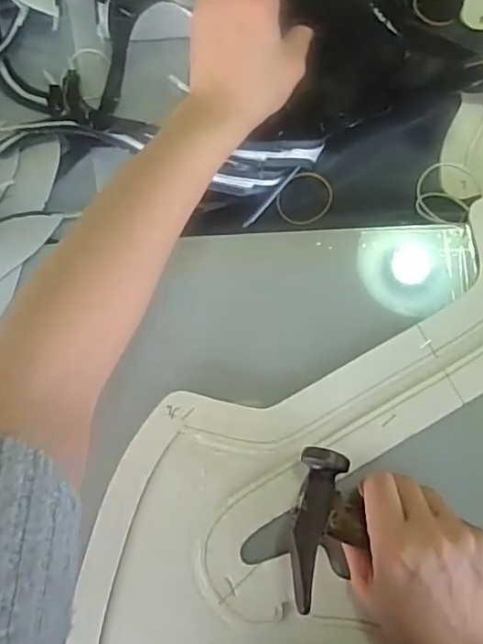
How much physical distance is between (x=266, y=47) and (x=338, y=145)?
0.398ft

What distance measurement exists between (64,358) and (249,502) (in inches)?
6.58

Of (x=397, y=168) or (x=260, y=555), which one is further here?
(x=397, y=168)

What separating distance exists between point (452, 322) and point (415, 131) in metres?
0.162

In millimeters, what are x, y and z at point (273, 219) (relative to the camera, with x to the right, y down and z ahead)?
(26, -82, 445)

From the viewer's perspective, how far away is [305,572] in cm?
34.4

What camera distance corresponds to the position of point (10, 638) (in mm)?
220

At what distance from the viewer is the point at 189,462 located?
0.402 m

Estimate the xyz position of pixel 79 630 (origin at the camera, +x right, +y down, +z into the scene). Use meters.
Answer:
(-0.100, 0.191, 0.389)

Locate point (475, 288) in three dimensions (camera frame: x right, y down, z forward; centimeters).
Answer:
(17.1, -2.5, 40.5)

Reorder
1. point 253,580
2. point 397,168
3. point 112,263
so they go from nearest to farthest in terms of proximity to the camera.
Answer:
point 112,263
point 253,580
point 397,168

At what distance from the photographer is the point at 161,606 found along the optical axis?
389 millimetres

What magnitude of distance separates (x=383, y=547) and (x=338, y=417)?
0.091m

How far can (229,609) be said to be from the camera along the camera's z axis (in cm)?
38.4

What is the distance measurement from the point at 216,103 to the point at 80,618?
0.335 m

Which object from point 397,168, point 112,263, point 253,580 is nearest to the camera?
point 112,263

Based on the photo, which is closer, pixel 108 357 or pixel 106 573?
pixel 108 357

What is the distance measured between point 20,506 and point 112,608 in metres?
0.172

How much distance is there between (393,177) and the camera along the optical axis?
0.446 m

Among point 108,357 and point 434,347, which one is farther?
point 434,347

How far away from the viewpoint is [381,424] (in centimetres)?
39.3

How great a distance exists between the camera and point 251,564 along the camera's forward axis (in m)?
0.388

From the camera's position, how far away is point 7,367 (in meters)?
0.290
